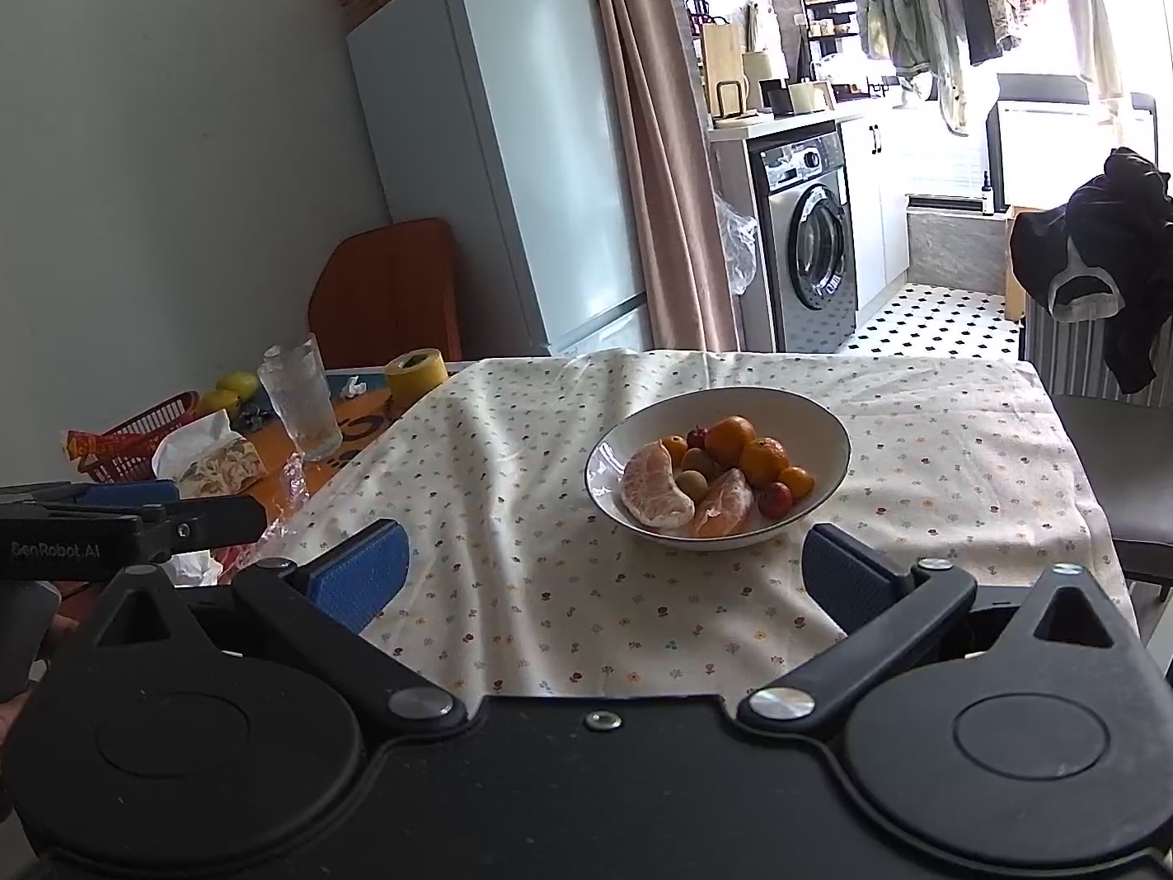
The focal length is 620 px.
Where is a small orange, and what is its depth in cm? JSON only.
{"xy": [797, 480], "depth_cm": 43.2}
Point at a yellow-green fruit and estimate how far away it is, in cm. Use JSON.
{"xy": [243, 383], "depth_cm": 91.2}
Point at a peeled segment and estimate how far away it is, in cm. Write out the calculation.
Pixel: (650, 495)
Edges: (624, 505), (674, 480)
Apparent size = √((674 - 624)² + (505 - 480)²) = 56 px
Physical size ≈ 4.2 cm
Distance = focal length · physical size / apparent size = 620 · 4.2 / 56 = 46.5 cm
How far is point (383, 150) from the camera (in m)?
1.42
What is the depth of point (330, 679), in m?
0.06
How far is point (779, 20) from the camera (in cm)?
252.8
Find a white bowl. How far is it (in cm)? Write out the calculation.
Pixel: (815, 439)
Edges: (586, 484), (849, 454)
Apparent size = √((849 - 586)² + (484 - 454)²) = 265 px
Physical size ≈ 20.2 cm
Distance = focal length · physical size / apparent size = 620 · 20.2 / 265 = 47.3 cm
